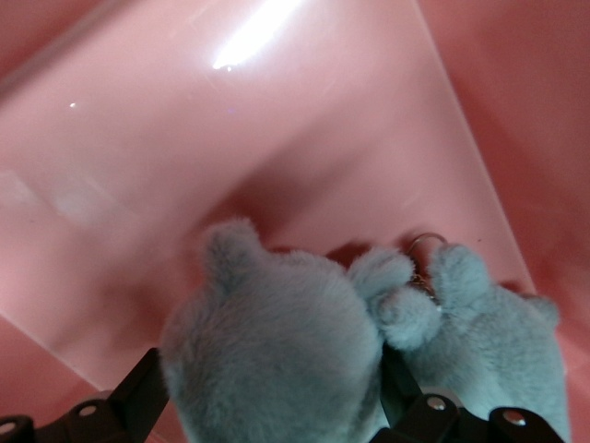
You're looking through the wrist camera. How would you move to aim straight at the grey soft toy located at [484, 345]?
8.0 centimetres to the right and 1.8 centimetres up, roughly.

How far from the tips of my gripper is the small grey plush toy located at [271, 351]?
approx 5.1 centimetres

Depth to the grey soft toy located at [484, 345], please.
Roughly 13.1 centimetres.

